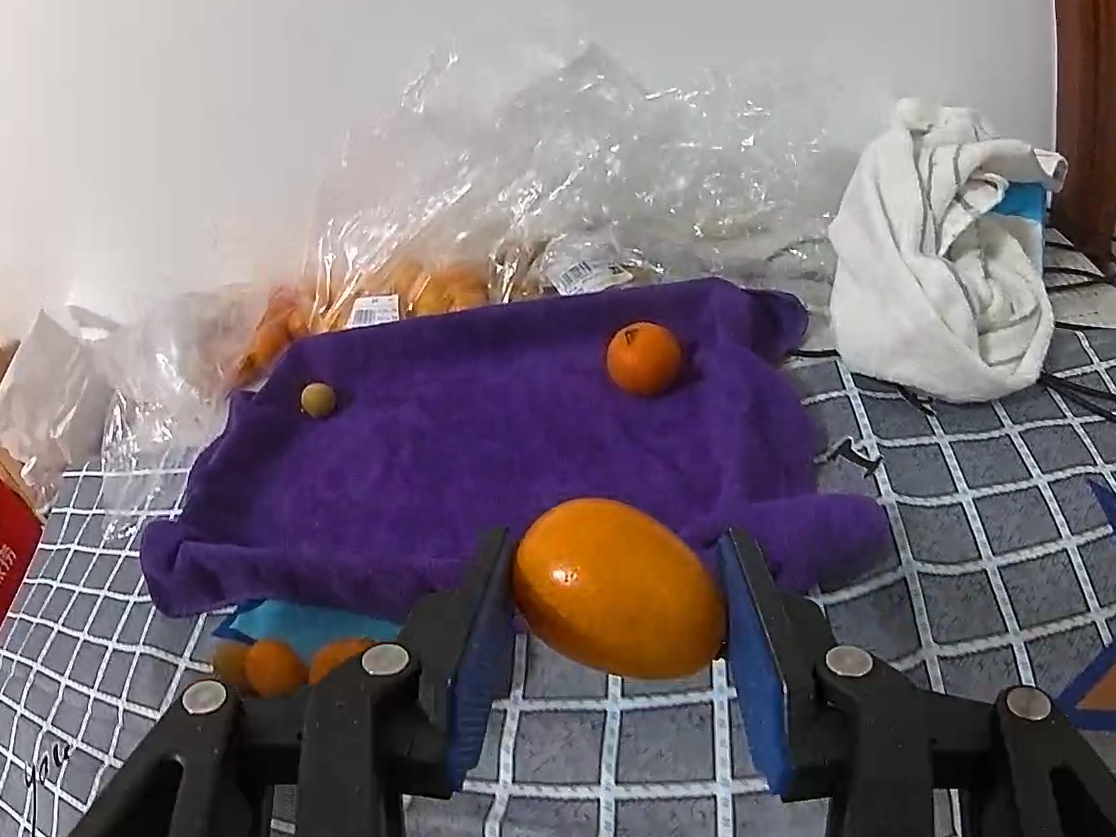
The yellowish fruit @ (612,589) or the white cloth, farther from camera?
The white cloth
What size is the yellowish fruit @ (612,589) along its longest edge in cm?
4.0 cm
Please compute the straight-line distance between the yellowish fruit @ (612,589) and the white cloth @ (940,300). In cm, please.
25.1 cm
